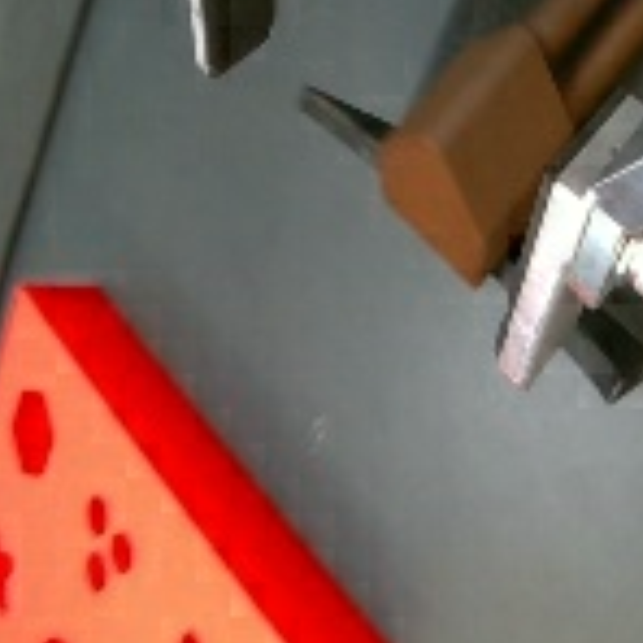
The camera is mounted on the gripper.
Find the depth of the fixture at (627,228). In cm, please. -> Roughly 10.0 cm
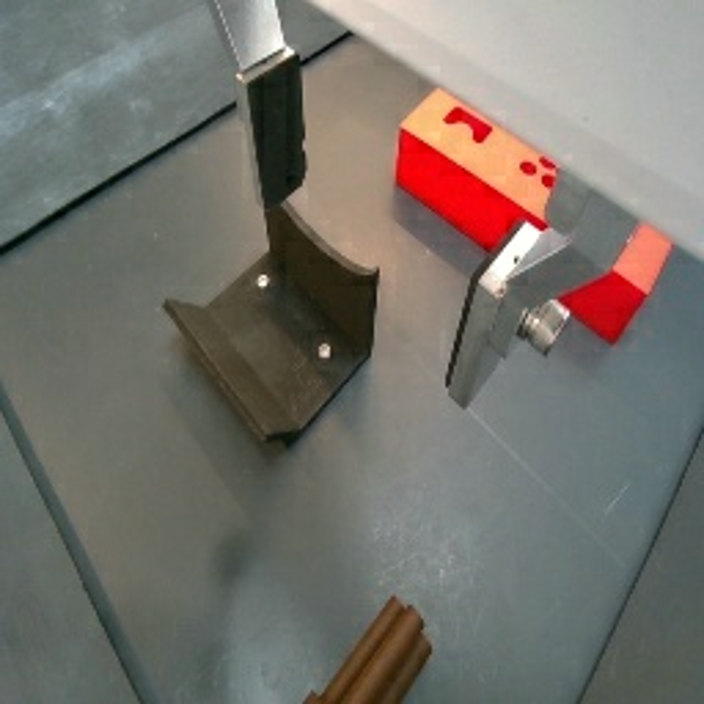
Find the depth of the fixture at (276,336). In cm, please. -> Roughly 34.2 cm
